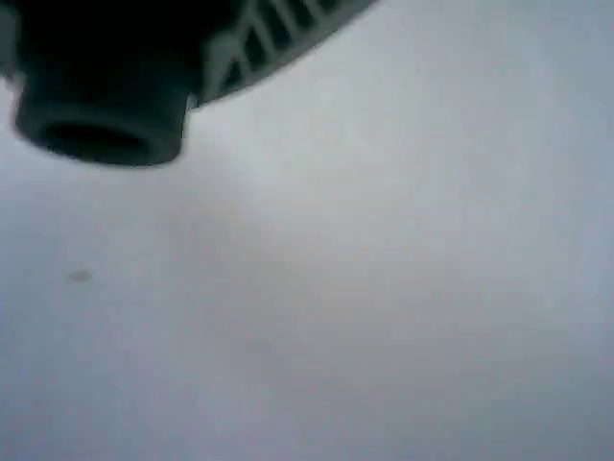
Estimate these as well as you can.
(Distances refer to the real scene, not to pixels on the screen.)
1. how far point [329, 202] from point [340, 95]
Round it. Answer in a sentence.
Point [329, 202] and point [340, 95] sit about 4 centimetres from each other.
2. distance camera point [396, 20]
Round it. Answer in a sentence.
The image puts point [396, 20] at a depth of 14 centimetres.
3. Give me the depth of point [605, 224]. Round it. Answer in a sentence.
Measured from the camera, point [605, 224] is 16 centimetres away.
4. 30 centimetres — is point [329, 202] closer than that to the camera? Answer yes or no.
Yes
